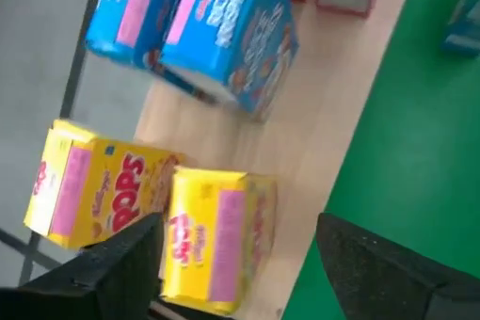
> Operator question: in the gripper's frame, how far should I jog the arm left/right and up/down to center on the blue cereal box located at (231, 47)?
Shift 0.2 centimetres left and 6.2 centimetres up.
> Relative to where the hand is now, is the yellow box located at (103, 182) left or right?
Left, that's it.
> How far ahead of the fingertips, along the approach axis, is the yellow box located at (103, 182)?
8.6 centimetres forward.
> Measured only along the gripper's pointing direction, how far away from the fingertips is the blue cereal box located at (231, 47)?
I'd say 6.8 centimetres.
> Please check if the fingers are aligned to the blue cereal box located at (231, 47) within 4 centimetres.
No
